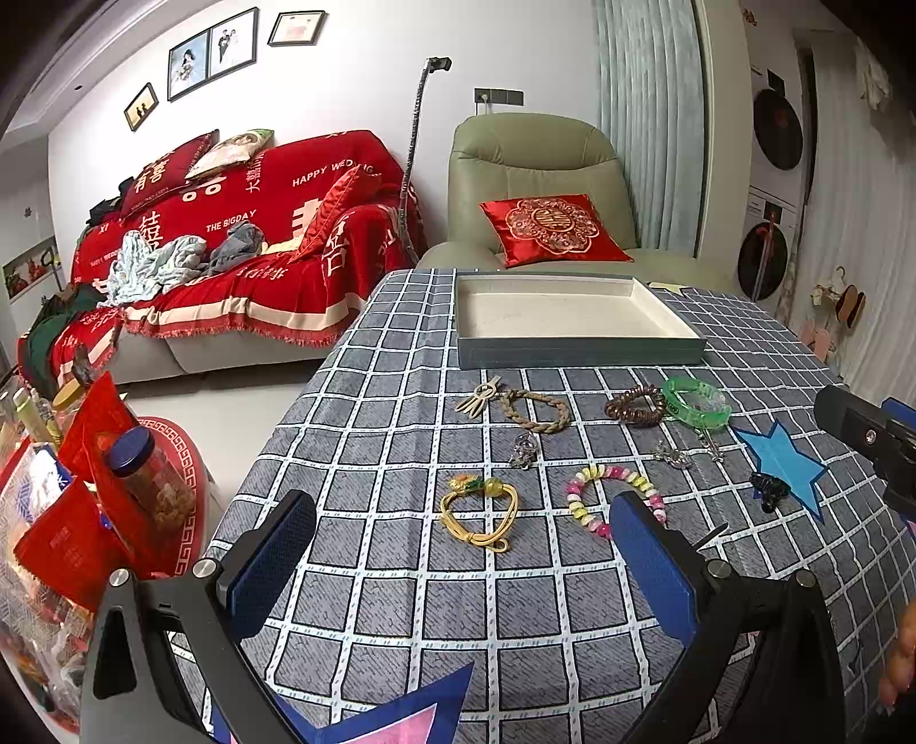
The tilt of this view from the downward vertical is 56°.
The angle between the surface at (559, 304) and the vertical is 90°.
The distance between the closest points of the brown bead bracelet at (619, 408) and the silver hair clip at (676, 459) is 0.02 metres.
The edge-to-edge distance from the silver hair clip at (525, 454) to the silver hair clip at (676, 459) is 0.10 metres.
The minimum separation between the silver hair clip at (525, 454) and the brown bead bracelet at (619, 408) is 0.07 metres.
